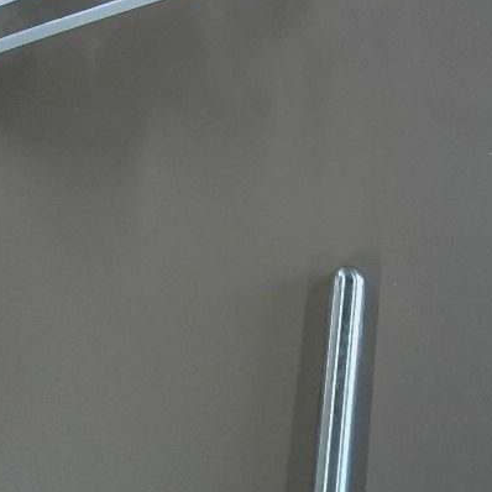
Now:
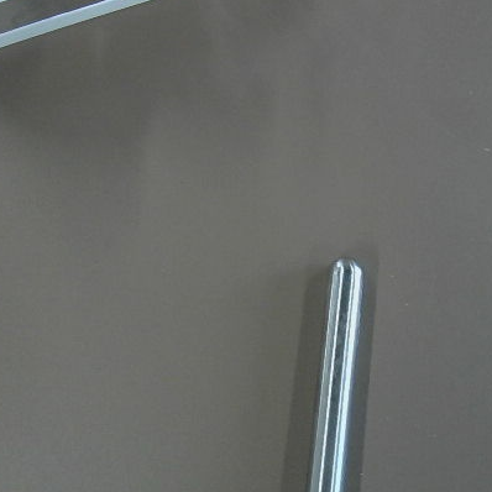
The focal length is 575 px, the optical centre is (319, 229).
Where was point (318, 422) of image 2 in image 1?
[321, 435]
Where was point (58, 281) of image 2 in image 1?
[53, 293]
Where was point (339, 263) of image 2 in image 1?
[340, 272]
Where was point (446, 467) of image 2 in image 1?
[452, 479]
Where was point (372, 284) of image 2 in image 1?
[374, 293]
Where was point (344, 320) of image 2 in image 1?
[346, 331]
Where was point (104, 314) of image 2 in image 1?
[101, 327]
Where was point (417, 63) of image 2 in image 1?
[417, 66]
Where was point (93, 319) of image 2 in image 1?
[89, 332]
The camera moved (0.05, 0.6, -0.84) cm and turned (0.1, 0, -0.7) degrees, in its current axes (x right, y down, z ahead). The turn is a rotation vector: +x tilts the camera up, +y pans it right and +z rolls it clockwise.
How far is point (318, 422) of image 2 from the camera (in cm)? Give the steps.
Match in image 1: (321, 435)
Lens distortion: small
With the camera's turn undone = (321, 435) rotated by (-0.1, 0, 0.7) degrees = (318, 436)
Shift in y = 436 - 422 = 14 px
Pixels from centre = 436 - 229 = 207 px
Depth = (focal length · move down - pixels from centre · move ahead) / shift = (575 · 0.6 - 207 · (-0.84)) / 14 = (345 - (-173.88)) / 14 = 518.88 / 14 = 37.1 cm
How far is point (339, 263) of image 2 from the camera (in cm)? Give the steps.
Match in image 1: (340, 272)
Lens distortion: small
With the camera's turn undone = (340, 272) rotated by (-0.1, 0, 0.7) degrees = (339, 273)
Shift in y = 273 - 263 = 10 px
Pixels from centre = 273 - 229 = 44 px
Depth = (focal length · move down - pixels from centre · move ahead) / shift = (575 · 0.6 - 44 · (-0.84)) / 10 = (345 - (-36.96)) / 10 = 381.96 / 10 = 38.2 cm
